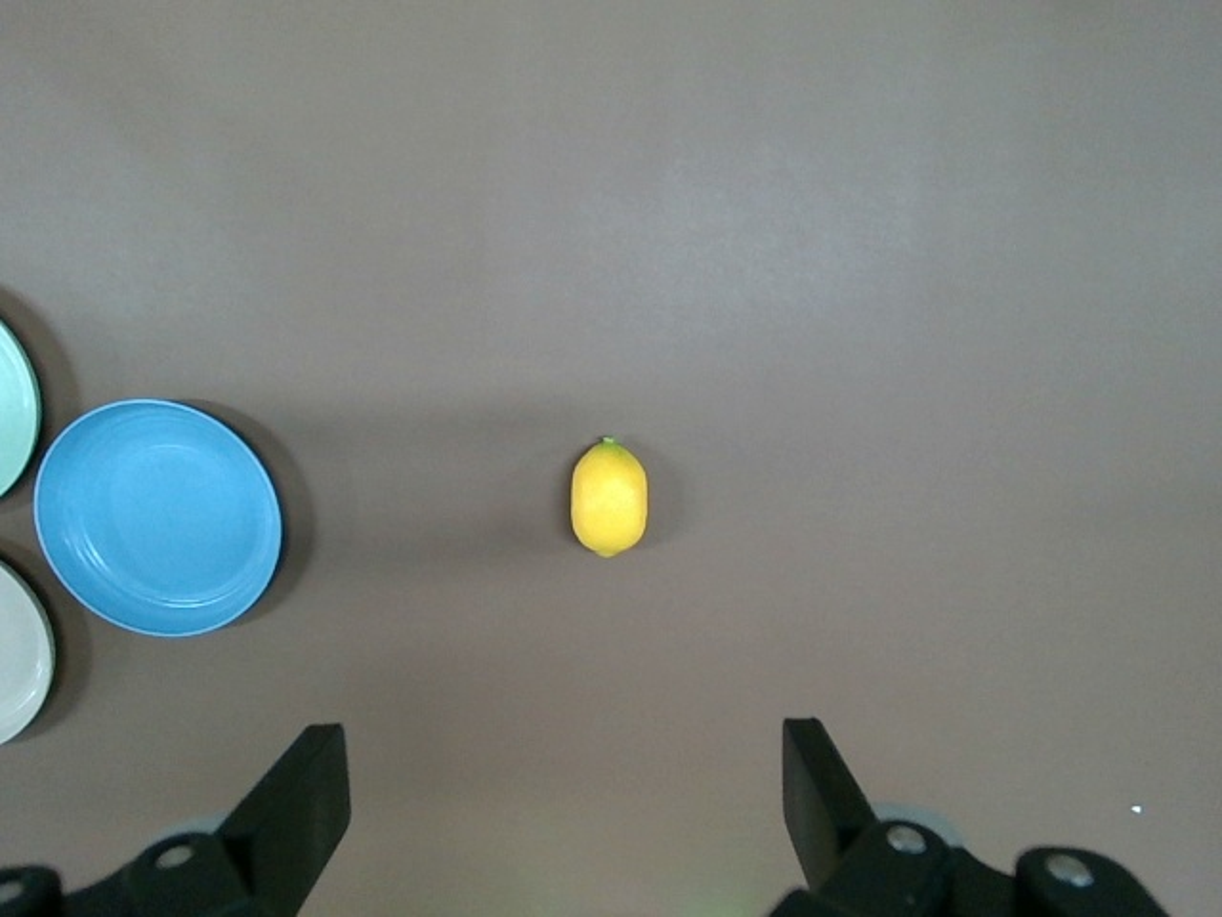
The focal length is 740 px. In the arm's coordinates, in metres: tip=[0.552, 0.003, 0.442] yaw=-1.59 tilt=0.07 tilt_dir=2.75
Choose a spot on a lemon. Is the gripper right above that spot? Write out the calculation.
Lemon: pixel (608, 476)
Spot straight below the gripper: (610, 439)
Error right in the picture: about -0.001 m
Error up in the picture: about -0.023 m
Picture right, in the arm's axes = (cos(yaw), sin(yaw)) = (cos(-1.59), sin(-1.59)) = (-0.019, -1.000)
Picture up, in the arm's axes = (-sin(yaw), cos(yaw)) = (1.000, -0.019)
Move = error right * picture right + error up * picture up = -0.001 * (-0.019, -1.000) + (-0.023) * (1.000, -0.019) = (-0.023, 0.001) m
Target = tip + move = (0.552, 0.003) + (-0.023, 0.001) = (0.529, 0.004) m
Length of the move = sqrt((-0.023)^2 + 0.001^2) = 0.023 m
Lined up (within 0.02 m)? 0.023 >= 0.02, so no
